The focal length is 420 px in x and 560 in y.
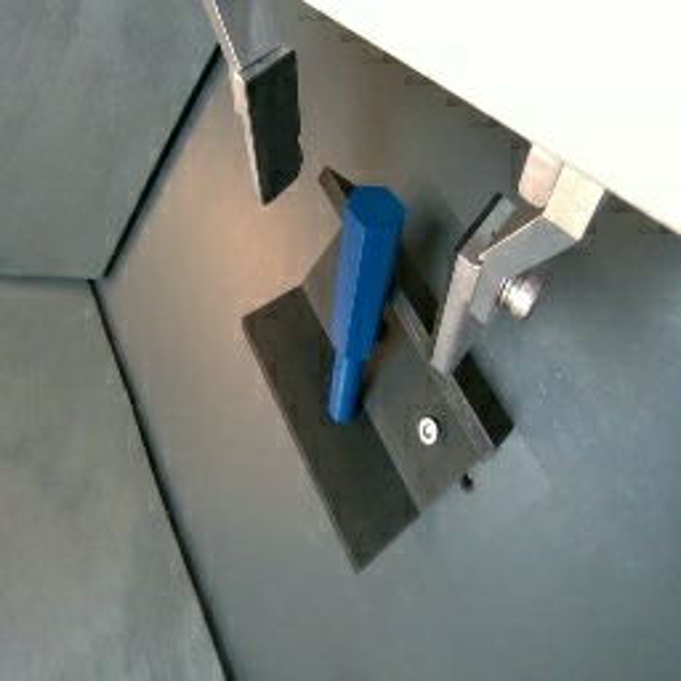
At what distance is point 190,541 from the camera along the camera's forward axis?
1.029 ft

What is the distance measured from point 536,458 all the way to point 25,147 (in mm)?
388

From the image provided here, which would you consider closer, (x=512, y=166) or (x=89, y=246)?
(x=512, y=166)

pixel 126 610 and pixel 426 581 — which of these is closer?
pixel 426 581

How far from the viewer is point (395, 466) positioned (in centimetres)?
22.0

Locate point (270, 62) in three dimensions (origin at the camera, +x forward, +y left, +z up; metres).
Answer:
(0.140, 0.021, 0.070)

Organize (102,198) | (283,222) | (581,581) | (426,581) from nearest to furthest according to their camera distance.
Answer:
(581,581)
(426,581)
(283,222)
(102,198)

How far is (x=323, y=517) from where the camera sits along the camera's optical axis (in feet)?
0.83

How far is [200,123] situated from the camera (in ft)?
1.01

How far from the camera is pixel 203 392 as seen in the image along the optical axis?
0.31 meters

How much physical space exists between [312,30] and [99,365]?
263 millimetres

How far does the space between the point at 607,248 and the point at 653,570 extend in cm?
10.2

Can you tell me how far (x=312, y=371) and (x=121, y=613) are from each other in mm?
200

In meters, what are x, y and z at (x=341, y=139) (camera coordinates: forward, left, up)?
(0.246, -0.005, 0.089)

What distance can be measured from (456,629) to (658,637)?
0.275 feet

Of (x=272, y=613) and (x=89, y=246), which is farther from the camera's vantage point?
(x=89, y=246)

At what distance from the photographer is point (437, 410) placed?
209 mm

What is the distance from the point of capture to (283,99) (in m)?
0.15

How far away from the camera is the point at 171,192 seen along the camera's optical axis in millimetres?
324

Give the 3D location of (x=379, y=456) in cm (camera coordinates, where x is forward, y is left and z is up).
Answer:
(22.1, -2.4, -4.6)

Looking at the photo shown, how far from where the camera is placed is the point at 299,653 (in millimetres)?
262

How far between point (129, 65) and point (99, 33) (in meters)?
0.02

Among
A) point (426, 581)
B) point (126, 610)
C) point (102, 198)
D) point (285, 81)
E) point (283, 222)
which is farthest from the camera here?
point (102, 198)
